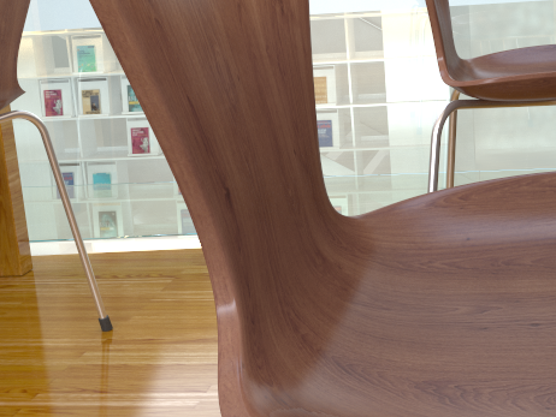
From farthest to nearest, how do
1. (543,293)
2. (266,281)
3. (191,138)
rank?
(543,293)
(266,281)
(191,138)

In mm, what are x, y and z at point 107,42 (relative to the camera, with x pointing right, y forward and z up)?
(-327, 2097, 321)

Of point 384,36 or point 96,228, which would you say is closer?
point 384,36

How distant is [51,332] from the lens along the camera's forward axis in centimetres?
174

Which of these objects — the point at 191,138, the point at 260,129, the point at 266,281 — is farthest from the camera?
the point at 260,129

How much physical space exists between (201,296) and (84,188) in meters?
0.45

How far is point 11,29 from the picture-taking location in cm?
150

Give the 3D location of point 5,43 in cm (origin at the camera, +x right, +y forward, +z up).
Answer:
(-37, 149, 22)

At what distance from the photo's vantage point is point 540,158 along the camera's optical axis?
2.02m

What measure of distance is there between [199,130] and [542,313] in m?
0.21

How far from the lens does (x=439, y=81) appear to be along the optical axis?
2015 millimetres

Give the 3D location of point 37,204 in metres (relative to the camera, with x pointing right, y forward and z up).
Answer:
(-0.48, 2.19, 0.01)

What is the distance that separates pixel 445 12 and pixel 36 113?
100 cm

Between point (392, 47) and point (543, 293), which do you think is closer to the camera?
point (543, 293)

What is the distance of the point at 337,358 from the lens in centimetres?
44

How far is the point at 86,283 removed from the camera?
201cm

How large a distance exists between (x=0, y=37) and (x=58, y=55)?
656 mm

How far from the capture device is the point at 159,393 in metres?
1.43

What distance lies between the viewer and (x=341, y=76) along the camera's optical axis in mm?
2043

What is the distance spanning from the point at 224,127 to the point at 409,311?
15cm

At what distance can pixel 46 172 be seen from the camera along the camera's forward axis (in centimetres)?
218

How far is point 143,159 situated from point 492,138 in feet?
2.25

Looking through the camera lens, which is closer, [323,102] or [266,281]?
[266,281]
